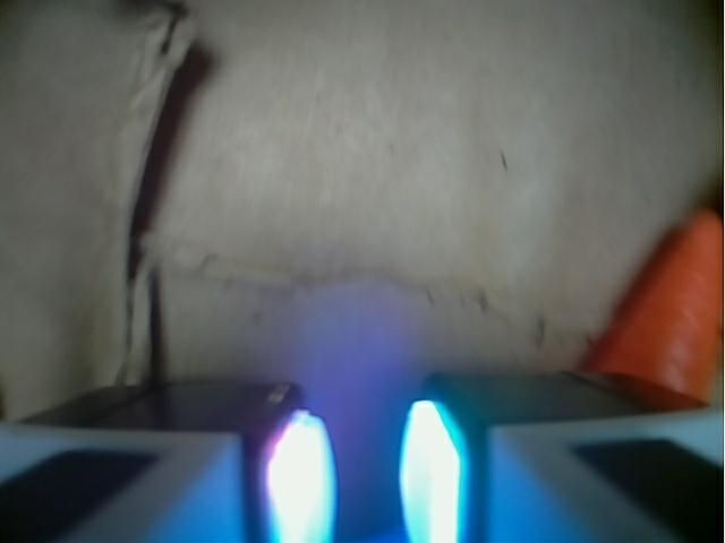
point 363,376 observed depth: 7.0 cm
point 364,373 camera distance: 7.0 cm
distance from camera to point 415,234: 6.8 cm
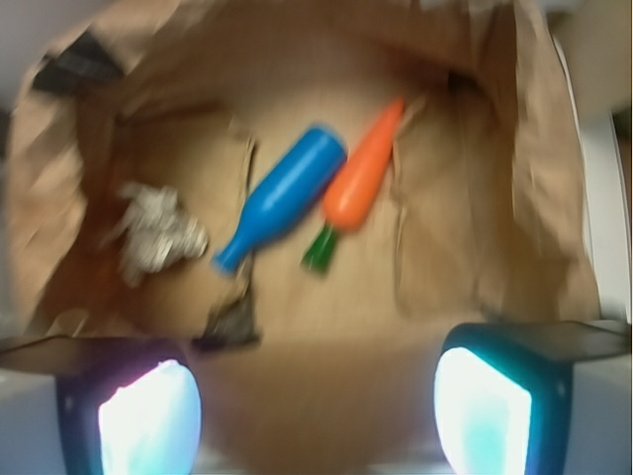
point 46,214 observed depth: 13.2 cm
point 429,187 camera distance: 22.2 cm
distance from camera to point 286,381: 22.3 cm
